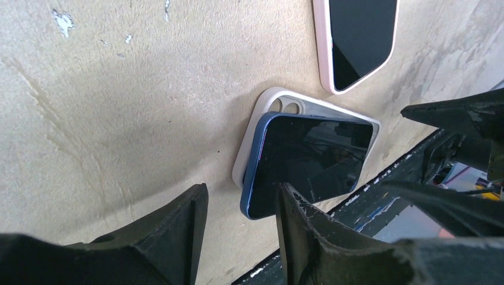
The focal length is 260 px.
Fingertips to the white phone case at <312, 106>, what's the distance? Roughly 88 millimeters
